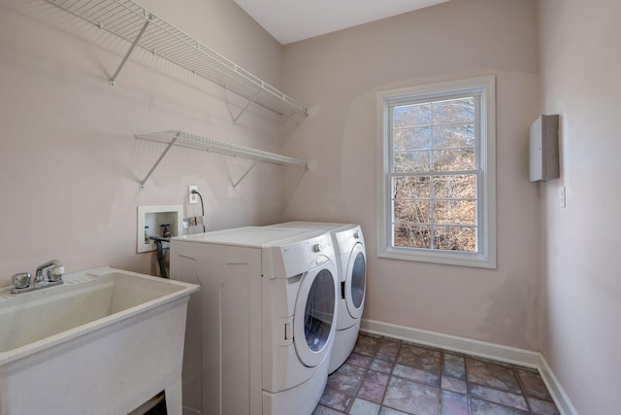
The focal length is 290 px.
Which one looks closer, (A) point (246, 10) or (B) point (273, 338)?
(B) point (273, 338)

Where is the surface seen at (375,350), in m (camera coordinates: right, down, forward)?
(0.51, 1.10, 2.22)

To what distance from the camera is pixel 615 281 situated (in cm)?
112

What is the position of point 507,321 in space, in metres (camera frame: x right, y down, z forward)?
(1.42, 0.82, 2.07)

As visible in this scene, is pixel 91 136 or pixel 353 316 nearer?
pixel 91 136

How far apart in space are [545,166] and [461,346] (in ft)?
4.62

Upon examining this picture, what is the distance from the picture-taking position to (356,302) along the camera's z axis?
7.04ft

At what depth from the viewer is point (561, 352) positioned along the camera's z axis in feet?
5.41

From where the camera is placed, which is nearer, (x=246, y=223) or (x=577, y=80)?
(x=577, y=80)

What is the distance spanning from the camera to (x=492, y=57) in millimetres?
2092

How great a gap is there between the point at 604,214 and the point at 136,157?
222cm

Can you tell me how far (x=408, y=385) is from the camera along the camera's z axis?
5.90 ft

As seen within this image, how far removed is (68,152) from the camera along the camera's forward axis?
1286 millimetres

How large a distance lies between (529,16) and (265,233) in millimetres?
2344

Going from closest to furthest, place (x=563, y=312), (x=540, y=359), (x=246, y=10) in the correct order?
(x=563, y=312) → (x=540, y=359) → (x=246, y=10)

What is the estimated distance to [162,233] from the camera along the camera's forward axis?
1.74m

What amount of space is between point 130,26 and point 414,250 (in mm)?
2383

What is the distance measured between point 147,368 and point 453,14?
9.56 feet

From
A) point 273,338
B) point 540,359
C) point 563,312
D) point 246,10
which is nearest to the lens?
point 273,338

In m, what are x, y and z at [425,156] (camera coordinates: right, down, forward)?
(0.96, -0.42, 2.40)

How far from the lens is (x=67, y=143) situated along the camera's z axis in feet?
4.21

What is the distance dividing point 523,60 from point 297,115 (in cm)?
181

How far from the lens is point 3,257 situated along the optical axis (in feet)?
3.63
